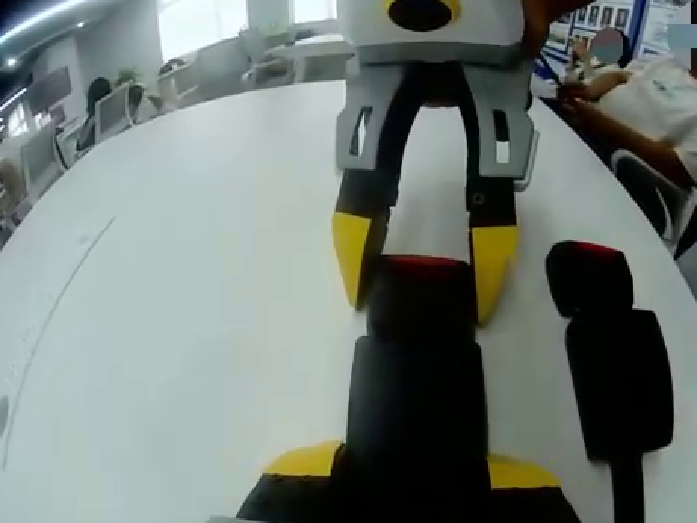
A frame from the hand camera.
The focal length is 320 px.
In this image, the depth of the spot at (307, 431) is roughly 125 mm.
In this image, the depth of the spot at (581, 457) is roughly 94 mm.
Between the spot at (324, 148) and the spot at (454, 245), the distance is 189 mm.
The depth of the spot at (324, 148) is 322 mm.
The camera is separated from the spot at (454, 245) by 199 mm.
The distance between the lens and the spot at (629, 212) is 221 mm.
